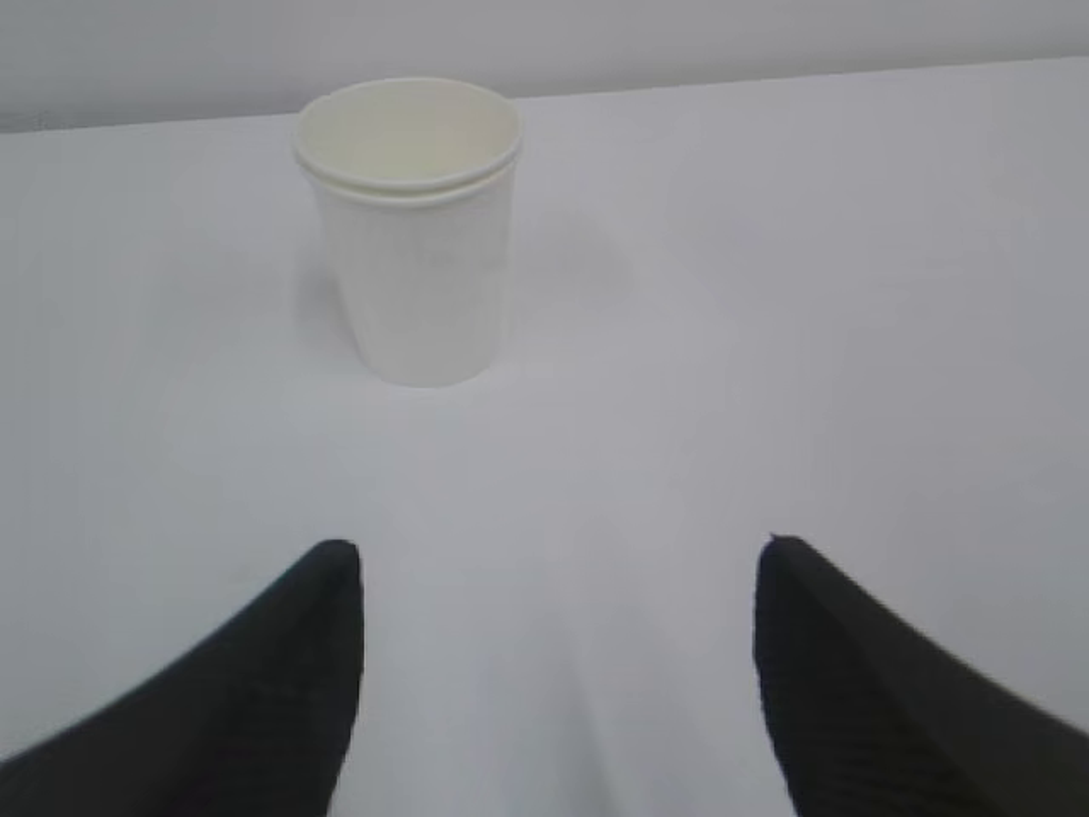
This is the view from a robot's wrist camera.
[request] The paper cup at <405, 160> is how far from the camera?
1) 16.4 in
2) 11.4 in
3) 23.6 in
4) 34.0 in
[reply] 2
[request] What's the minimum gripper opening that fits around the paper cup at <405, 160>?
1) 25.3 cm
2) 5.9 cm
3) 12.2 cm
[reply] 2
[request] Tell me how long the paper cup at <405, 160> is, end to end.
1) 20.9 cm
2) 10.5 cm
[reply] 2
